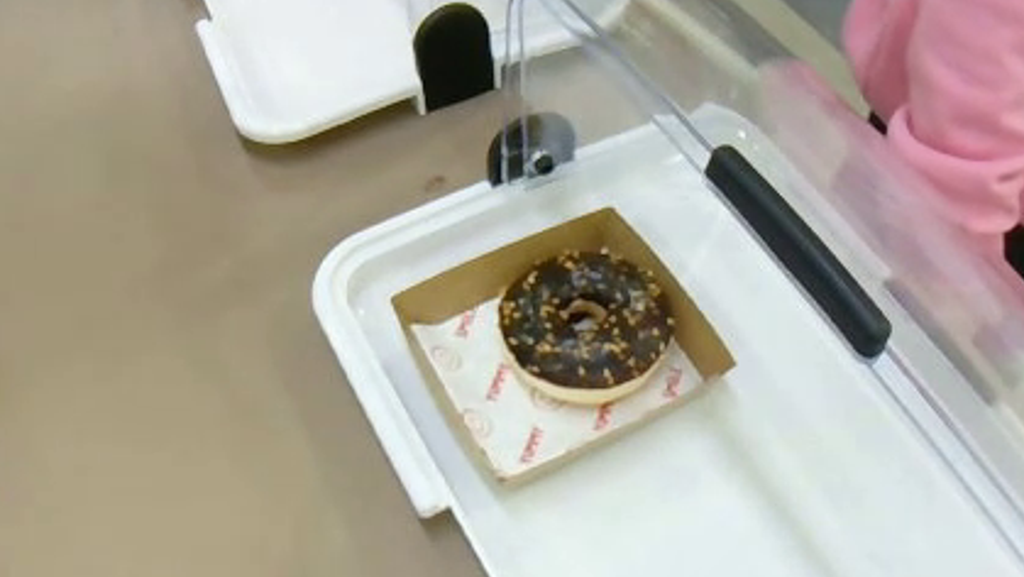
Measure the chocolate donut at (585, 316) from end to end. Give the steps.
True size ~ 8.9 cm
Edges: (514, 359), (661, 293)
Size in pixels = sqrt((661 - 514)**2 + (359 - 293)**2) = 161 px
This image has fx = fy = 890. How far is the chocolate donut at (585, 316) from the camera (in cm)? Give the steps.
Depth = focal length * true size / size in pixels = 890 * 8.9 / 161 = 49.2 cm
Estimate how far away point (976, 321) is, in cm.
30.1
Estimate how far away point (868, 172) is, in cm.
34.2
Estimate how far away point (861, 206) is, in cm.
32.3
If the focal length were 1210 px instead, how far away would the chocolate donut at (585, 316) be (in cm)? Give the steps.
Depth = focal length * true size / size in pixels = 1210 * 8.9 / 161 = 66.9 cm
